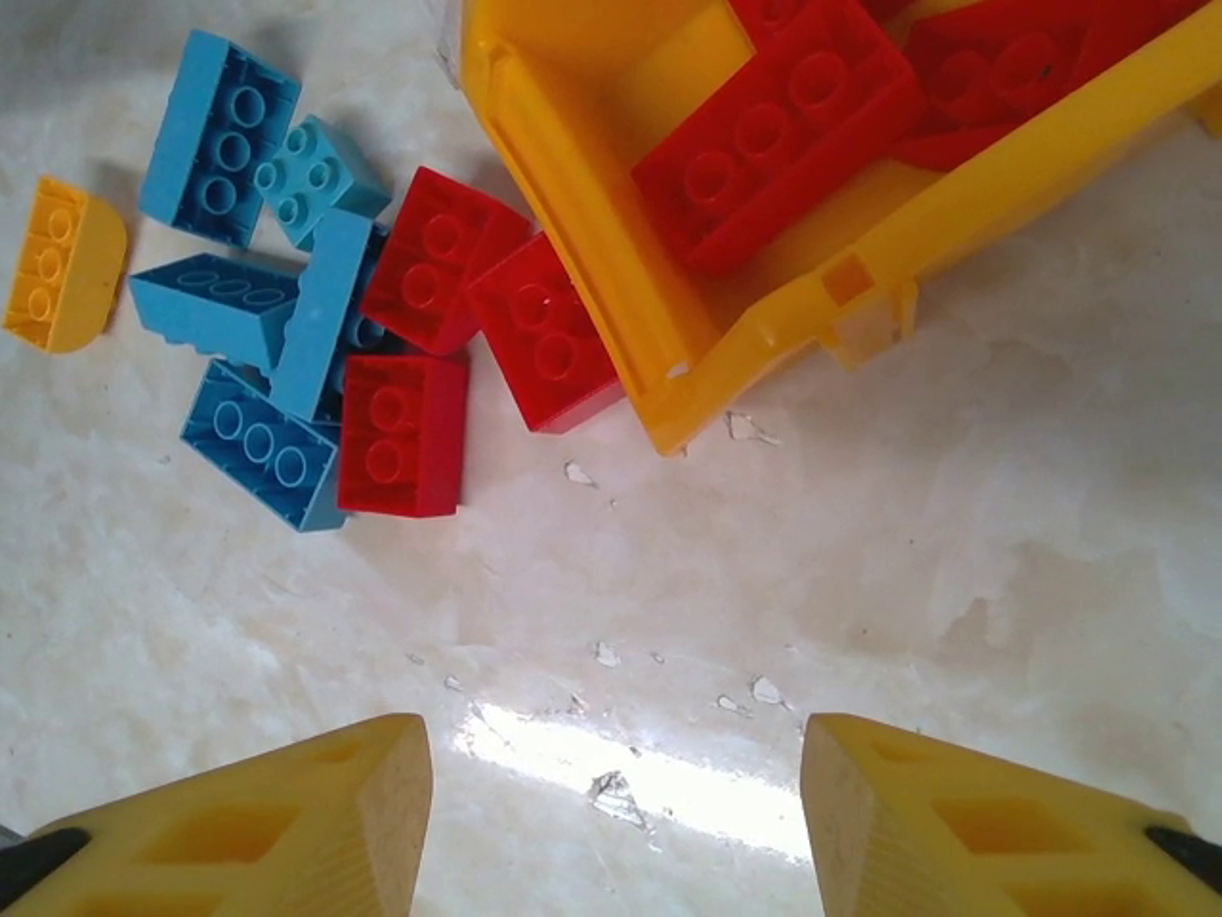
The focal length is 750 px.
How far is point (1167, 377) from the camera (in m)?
0.171
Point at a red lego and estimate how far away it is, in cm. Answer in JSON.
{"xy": [451, 234], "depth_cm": 22.2}
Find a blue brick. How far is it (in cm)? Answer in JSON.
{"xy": [231, 106], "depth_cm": 25.2}
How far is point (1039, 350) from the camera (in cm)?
18.1
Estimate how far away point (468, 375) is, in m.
0.240
